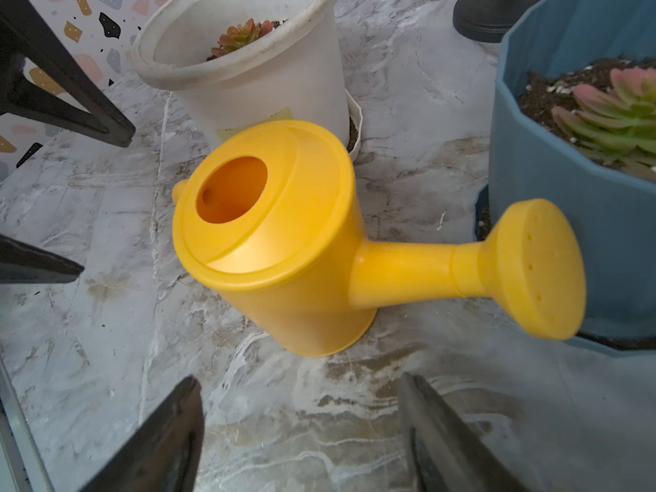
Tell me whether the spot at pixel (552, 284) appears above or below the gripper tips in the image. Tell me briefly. The spot at pixel (552, 284) appears above the gripper tips in the image.
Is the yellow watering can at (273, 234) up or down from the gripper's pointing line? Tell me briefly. You'd move up.
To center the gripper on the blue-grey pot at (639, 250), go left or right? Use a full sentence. To center on the blue-grey pot at (639, 250), the arm must translate right.
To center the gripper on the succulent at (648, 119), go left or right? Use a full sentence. To center on the succulent at (648, 119), the arm must translate right.
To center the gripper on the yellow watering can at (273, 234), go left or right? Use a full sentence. To center on the yellow watering can at (273, 234), the arm must translate left.
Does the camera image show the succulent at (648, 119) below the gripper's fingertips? No.
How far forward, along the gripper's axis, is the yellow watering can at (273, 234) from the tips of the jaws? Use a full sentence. The forward distance from the fingertips along the gripper's axis to the yellow watering can at (273, 234) is 5.3 cm.
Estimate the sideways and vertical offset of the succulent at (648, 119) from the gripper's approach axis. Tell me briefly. Move the gripper 15.1 cm right and 6.0 cm up.
